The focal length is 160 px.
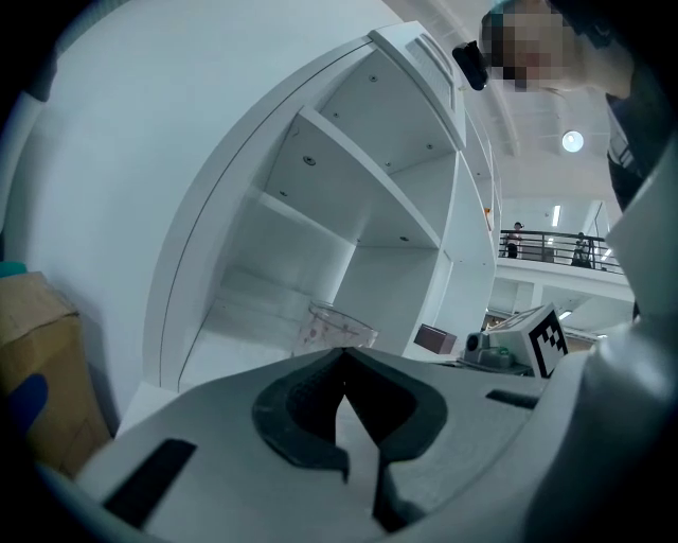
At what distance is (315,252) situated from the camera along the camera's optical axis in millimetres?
392

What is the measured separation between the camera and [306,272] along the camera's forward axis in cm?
38.7

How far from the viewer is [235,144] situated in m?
0.079

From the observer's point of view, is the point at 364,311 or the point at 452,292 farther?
the point at 452,292

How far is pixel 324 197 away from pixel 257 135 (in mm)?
148

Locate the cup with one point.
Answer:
(337, 327)

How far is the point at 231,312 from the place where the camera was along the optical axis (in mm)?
247

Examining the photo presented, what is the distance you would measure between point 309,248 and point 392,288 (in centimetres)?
21.6

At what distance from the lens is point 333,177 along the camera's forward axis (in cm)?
17.2

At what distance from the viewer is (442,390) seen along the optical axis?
47 mm

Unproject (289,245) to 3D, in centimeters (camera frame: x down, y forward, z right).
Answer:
(-5.8, 35.7, -11.6)

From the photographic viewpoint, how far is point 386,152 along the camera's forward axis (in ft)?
1.151

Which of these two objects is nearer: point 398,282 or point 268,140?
point 268,140

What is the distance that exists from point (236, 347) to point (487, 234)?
0.786 m

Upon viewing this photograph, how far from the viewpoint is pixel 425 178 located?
30.7 centimetres

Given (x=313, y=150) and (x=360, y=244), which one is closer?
(x=313, y=150)

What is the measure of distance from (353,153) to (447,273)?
94.3 centimetres

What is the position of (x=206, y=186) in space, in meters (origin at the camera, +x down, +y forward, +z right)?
(-0.053, 0.076, -0.085)
